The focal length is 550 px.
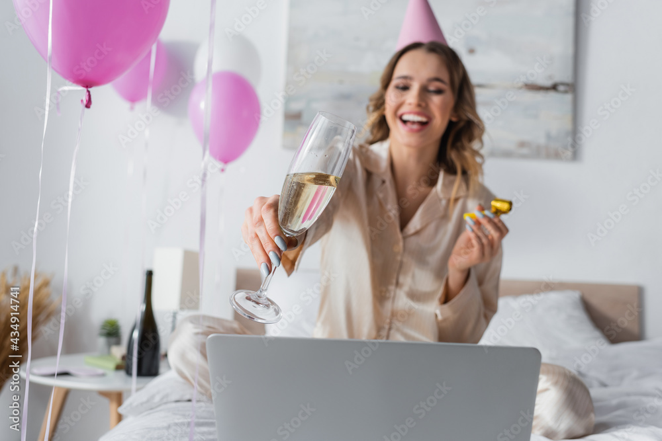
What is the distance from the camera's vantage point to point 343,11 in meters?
2.48

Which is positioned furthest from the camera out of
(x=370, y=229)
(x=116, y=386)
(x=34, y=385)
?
(x=34, y=385)

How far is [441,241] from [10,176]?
6.08ft

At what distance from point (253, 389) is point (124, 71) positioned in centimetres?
80

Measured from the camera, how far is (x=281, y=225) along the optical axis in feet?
2.38

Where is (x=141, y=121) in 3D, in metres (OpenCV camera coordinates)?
(-0.85, -0.45, 2.47)

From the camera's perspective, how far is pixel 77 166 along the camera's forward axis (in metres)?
2.44

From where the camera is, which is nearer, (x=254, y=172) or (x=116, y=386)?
(x=116, y=386)

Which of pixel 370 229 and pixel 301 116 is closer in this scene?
pixel 370 229

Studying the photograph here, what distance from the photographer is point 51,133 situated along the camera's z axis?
7.84ft

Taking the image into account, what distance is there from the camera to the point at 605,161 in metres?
2.51

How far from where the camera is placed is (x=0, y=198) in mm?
2256

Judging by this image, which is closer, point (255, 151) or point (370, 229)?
point (370, 229)

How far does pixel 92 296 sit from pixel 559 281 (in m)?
2.06

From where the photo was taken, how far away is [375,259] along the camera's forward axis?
1421 millimetres

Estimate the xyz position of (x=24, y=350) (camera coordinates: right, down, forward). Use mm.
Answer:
(-1148, 487, 2053)

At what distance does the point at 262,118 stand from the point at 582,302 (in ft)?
5.31

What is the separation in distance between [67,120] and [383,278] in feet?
5.77

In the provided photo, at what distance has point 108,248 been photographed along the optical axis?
7.98ft

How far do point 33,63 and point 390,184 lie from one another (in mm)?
1778

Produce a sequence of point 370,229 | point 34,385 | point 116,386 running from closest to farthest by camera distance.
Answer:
point 370,229
point 116,386
point 34,385

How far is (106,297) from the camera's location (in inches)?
94.9

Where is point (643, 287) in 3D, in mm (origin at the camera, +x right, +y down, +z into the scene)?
(1400, 302, 2449)
